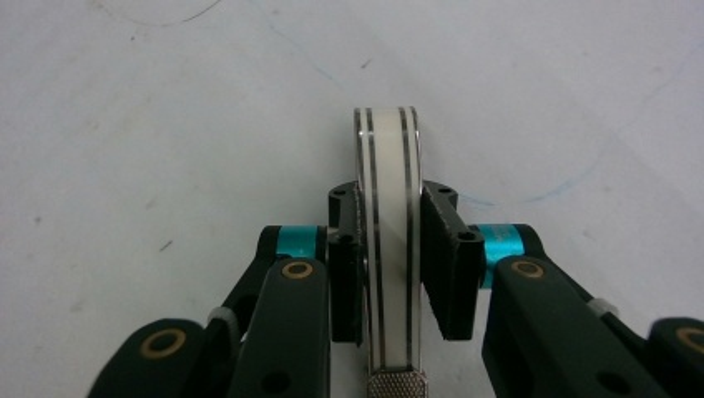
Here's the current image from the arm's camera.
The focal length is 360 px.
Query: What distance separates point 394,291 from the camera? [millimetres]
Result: 85 millimetres
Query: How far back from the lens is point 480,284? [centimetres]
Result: 7.5 centimetres
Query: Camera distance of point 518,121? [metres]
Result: 0.116 metres
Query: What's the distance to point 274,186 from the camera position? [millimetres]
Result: 115 millimetres
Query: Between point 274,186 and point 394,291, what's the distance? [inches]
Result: 2.1 inches
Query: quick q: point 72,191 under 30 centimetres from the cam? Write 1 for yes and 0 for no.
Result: 1
